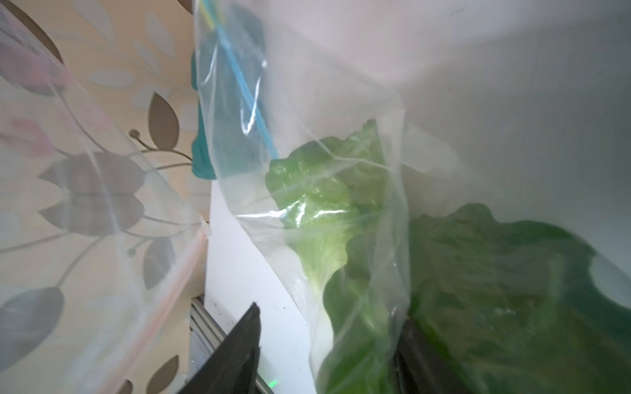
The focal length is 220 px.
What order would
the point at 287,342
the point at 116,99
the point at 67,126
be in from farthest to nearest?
the point at 116,99, the point at 67,126, the point at 287,342

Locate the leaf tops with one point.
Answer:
(324, 204)

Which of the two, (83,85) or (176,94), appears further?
(176,94)

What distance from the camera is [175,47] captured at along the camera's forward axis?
19.65 inches

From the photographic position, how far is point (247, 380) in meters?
0.083

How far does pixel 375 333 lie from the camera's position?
0.077m

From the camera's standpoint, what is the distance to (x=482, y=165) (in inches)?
6.77

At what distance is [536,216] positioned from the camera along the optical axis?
15.2 centimetres

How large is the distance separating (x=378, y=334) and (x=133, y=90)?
0.611 metres

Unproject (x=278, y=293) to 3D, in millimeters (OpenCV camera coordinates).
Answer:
(-65, 144, 340)

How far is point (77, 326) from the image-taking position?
0.417 m

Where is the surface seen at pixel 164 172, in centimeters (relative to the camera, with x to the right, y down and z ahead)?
(-36.1, -4.3, 50.9)

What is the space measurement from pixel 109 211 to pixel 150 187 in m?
0.080

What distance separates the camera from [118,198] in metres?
0.442

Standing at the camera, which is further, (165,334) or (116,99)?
(165,334)

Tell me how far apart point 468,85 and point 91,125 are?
23.67 inches

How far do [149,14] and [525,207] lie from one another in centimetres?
69.4

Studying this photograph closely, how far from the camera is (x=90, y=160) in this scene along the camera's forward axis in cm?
41.1
